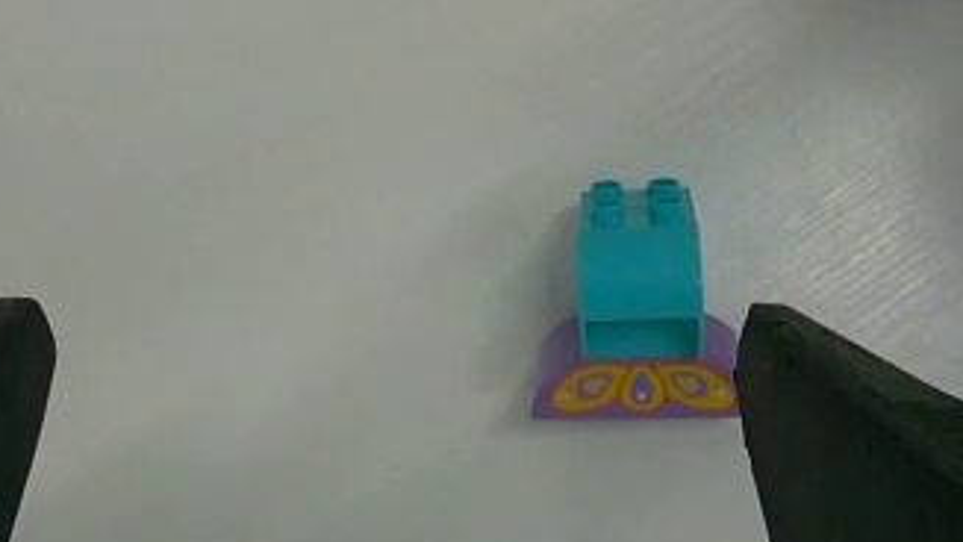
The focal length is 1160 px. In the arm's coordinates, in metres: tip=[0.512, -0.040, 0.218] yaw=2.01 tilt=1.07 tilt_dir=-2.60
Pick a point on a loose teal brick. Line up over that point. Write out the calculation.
Loose teal brick: pixel (637, 251)
Where the gripper would land: (539, 375)
Gap right in the picture ≈ 0.031 m
Gap up in the picture ≈ 0.030 m
Picture right, in the arm's axes = (cos(yaw), sin(yaw)) = (cos(2.01), sin(2.01)) = (-0.425, 0.905)
Picture up, in the arm's axes = (-sin(yaw), cos(yaw)) = (-0.905, -0.425)
Move = gap right × picture right + gap up × picture up = 0.031 × (-0.425, 0.905) + 0.030 × (-0.905, -0.425) = (-0.040, 0.015) m
Goal = tip + move = (0.512, -0.040) + (-0.040, 0.015) = (0.472, -0.025) m
Distance to move = √((-0.040)² + 0.015²) = 0.043 m
Lined up already (within 0.02 m)? 0.043 ≥ 0.02, so no
